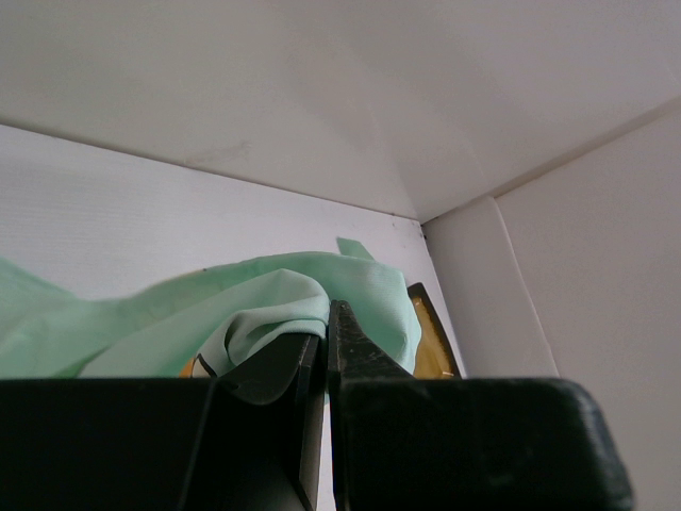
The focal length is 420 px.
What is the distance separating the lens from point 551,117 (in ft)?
1.856

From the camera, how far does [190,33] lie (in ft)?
0.945

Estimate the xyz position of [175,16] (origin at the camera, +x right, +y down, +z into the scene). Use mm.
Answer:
(-111, -162, 272)

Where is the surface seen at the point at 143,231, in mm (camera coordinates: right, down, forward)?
(-186, -28, 384)

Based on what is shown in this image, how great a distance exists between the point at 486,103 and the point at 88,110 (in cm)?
40.8

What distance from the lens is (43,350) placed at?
279mm

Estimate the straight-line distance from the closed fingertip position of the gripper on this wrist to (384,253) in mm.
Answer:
572

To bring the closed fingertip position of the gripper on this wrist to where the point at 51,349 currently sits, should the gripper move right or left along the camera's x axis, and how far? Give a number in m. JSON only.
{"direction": "left", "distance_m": 0.194}

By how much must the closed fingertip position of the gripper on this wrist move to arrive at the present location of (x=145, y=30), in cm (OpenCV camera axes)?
(-12.7, -17.1, 12.7)

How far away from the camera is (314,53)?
33.6cm

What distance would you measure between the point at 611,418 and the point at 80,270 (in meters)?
0.804

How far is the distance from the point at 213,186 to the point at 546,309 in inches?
24.65

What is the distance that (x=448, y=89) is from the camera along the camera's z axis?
434 mm

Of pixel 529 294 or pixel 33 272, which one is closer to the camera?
pixel 33 272

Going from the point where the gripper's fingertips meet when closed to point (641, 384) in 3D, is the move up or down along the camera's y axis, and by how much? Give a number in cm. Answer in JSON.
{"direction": "down", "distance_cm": 18.6}

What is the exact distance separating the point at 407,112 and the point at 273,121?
148 millimetres

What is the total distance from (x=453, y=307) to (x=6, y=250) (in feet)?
2.485

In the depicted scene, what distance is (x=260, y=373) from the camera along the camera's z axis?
0.081 m

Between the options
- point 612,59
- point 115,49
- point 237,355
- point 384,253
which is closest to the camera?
point 237,355

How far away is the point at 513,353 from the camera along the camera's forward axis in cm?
80.2

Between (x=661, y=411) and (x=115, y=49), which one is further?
(x=661, y=411)

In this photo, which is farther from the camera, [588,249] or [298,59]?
[588,249]

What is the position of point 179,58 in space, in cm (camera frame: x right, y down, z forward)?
(-12.2, -15.1, 30.6)

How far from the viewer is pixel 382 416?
0.104ft

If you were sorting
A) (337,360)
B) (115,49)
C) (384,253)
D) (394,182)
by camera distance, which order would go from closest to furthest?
(337,360) < (115,49) < (394,182) < (384,253)

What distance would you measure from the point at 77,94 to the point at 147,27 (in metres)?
0.087

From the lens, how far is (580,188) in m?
0.734
